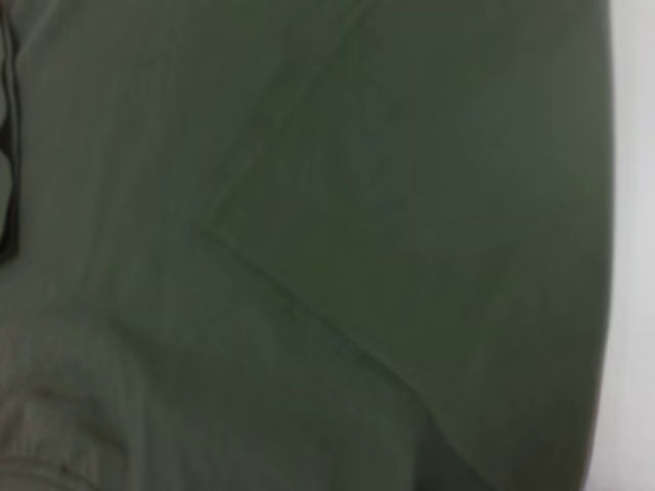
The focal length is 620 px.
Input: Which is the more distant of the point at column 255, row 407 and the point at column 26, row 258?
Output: the point at column 26, row 258
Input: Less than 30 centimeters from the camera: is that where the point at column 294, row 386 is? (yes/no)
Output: yes
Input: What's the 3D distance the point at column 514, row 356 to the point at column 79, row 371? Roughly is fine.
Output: 20 centimeters
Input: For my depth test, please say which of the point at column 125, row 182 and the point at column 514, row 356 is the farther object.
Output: the point at column 125, row 182
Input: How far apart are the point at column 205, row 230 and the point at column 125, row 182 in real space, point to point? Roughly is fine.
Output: 6 centimeters
